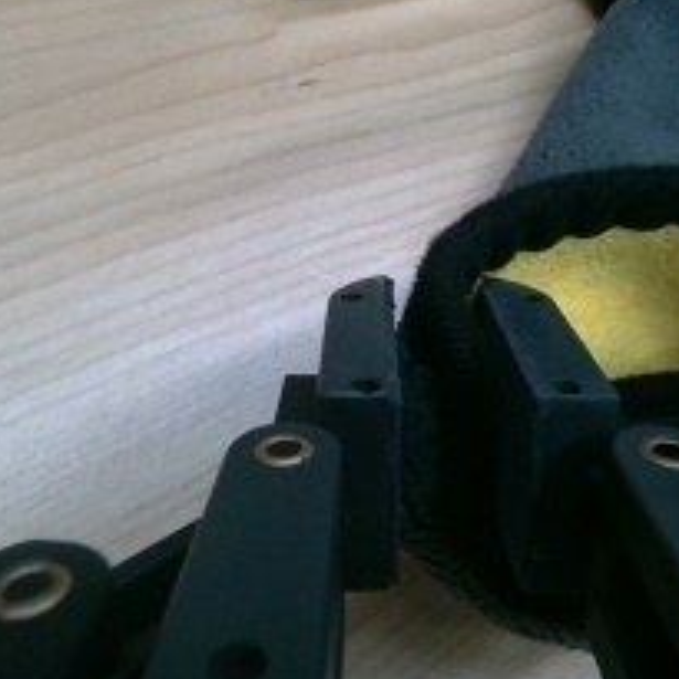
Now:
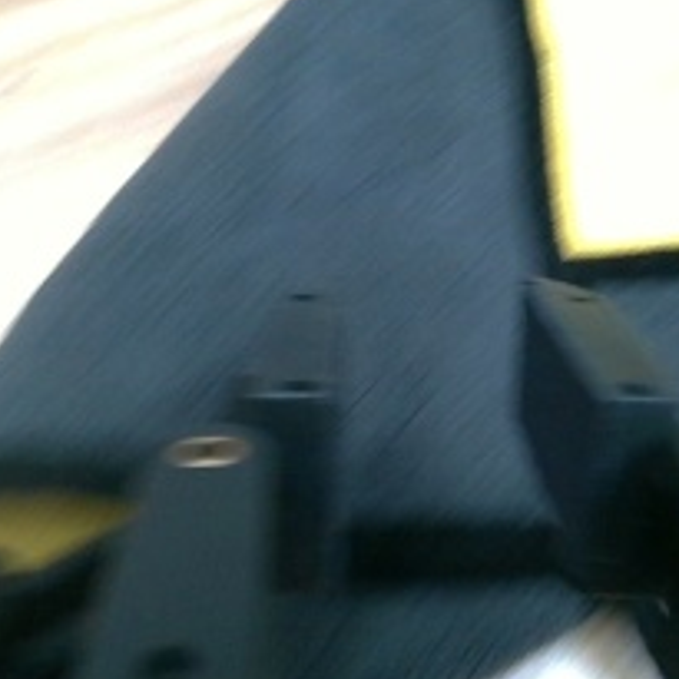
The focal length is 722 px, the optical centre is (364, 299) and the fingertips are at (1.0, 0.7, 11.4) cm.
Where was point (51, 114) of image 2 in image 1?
[335, 115]
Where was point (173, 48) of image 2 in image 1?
[434, 75]
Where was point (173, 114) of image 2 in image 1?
[435, 133]
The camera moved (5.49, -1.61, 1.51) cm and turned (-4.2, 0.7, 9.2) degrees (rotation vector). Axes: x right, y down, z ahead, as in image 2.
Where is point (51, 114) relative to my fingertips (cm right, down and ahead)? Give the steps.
Match in image 1: (335, 115)
Lens distortion: small
Corrected for the turn = (335, 115) rotated by (4.2, -0.7, -9.2) degrees = (291, 65)
Disparity in x = 291 - 51 = 240 px
Pixels from centre = 291 - 364 = -73 px
Depth = (focal length * move right - pixels from centre * move ahead) / disparity = (722 * 5.49 - (-73) * 1.51) / 240 = (3963.78 - (-110.23)) / 240 = 4074.01 / 240 = 17.0 cm
Right of the camera = (x - centre x) * depth / focal length = (51 - 364) * 17.0 / 722 = -7.4 cm
Down from the camera = (y - centre y) * depth / focal length = (114 - 299) * 17.0 / 722 = -4.4 cm
From the fingertips = (right, down, depth) - fingertips = (-7.4, -4.4, 17.0) - (1.0, 0.7, 11.4) = (-8.4, -5.1, 5.6) cm
If I closed now, would that point be between the fingertips? no
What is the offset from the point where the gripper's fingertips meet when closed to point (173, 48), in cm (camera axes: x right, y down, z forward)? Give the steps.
Match in image 1: (434, 75)
Lens distortion: small
Corrected for the turn = (434, 75) rotated by (4.2, -0.7, -9.2) degrees = (385, 8)
Disparity in x = 385 - 173 = 212 px
Pixels from centre = 385 - 364 = 21 px
Depth = (focal length * move right - pixels from centre * move ahead) / disparity = (722 * 5.49 - 21 * 1.51) / 212 = (3963.78 - 31.71) / 212 = 3932.07 / 212 = 18.5 cm
Right of the camera = (x - centre x) * depth / focal length = (173 - 364) * 18.5 / 722 = -4.9 cm
Down from the camera = (y - centre y) * depth / focal length = (48 - 299) * 18.5 / 722 = -6.4 cm
From the fingertips = (right, down, depth) - fingertips = (-4.9, -6.4, 18.5) - (1.0, 0.7, 11.4) = (-5.9, -7.1, 7.1) cm
If I closed now, would that point be between the fingertips? no
